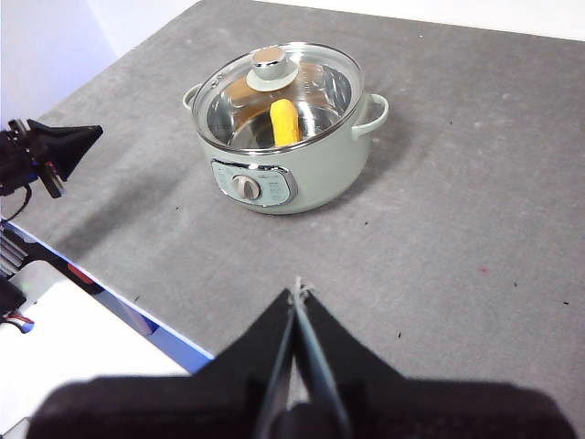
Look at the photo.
the pot at pixel [271, 177] width estimate = 21.8 cm.
more distant of the knob at pixel [247, 187] / the lid at pixel [315, 77] = The lid.
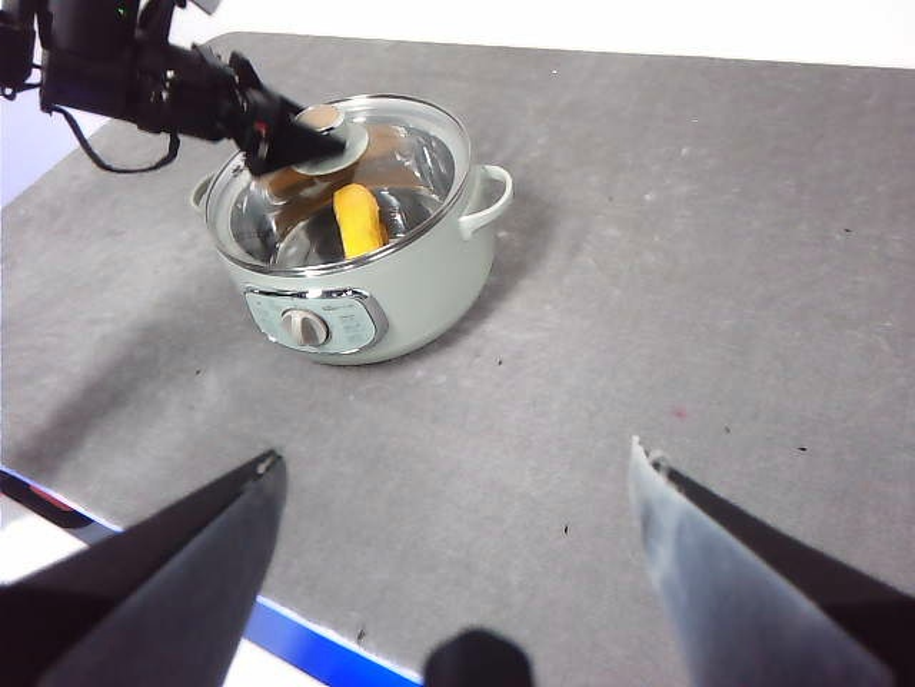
more distant of the pot at pixel [335, 307] / the yellow corn at pixel [363, 232] = The yellow corn.
